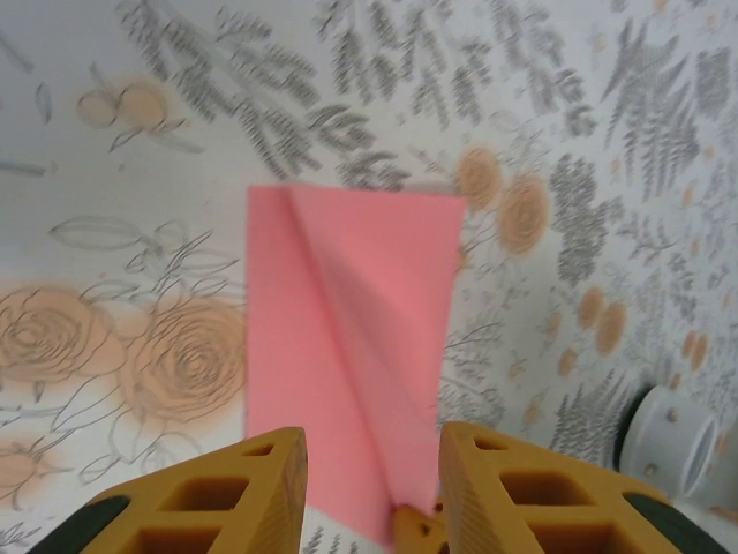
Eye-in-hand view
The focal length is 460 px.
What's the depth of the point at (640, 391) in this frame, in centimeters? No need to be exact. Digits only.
38
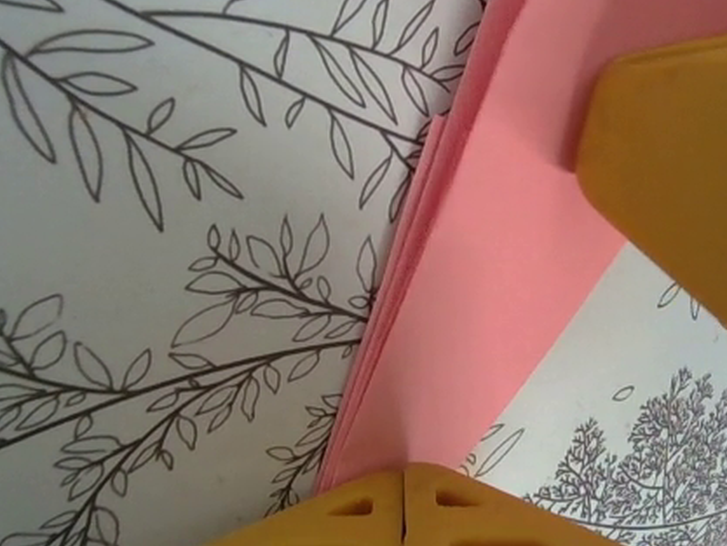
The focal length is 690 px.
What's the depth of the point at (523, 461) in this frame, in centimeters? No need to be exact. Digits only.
11
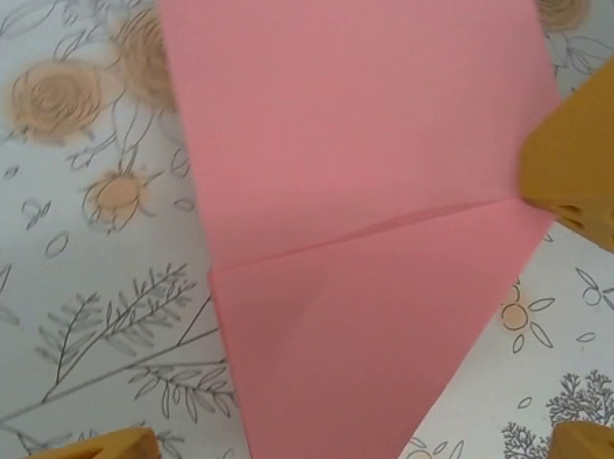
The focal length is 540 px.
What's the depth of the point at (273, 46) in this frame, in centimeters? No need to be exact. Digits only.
13
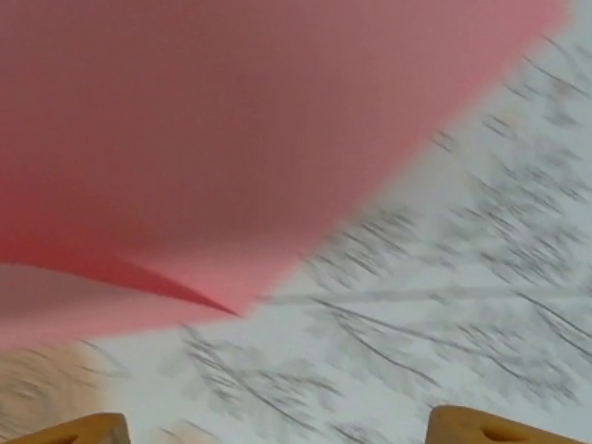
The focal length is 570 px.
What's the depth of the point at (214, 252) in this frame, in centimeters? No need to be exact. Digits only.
14
